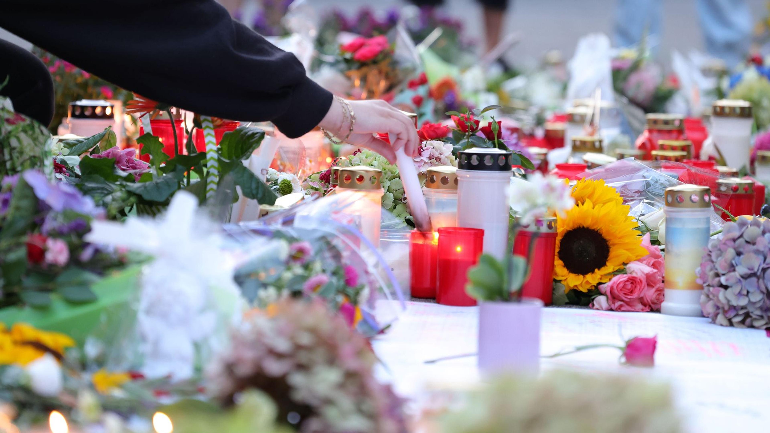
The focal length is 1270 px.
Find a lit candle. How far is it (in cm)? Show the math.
Pixel: (457, 263)
Edges: (450, 304), (463, 227)
Size in the image = √((463 - 450)² + (304 - 227)²) = 78 px
Physical size ≈ 10.3 cm
Distance = focal length · physical size / size in the image = 1270 · 10.3 / 78 = 167.7 cm
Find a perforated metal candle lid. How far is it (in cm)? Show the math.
Pixel: (486, 159)
Edges: (460, 159), (513, 159)
Size in the image = 513 - 460 = 53 px
Physical size ≈ 7.0 cm
Distance = focal length · physical size / size in the image = 1270 · 7.0 / 53 = 167.7 cm
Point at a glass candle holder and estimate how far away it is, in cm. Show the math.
Pixel: (685, 246)
Edges: (681, 314), (690, 185)
Size in the image = √((690 - 681)² + (314 - 185)²) = 129 px
Physical size ≈ 17.0 cm
Distance = focal length · physical size / size in the image = 1270 · 17.0 / 129 = 167.4 cm
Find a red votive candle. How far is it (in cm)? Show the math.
Pixel: (538, 257)
Edges: (537, 220), (543, 303)
Size in the image = √((543 - 537)² + (303 - 220)²) = 83 px
Physical size ≈ 11.2 cm
Distance = focal length · physical size / size in the image = 1270 · 11.2 / 83 = 171.4 cm
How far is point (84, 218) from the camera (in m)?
1.326
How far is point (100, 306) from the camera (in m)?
1.290
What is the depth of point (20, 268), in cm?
127.9
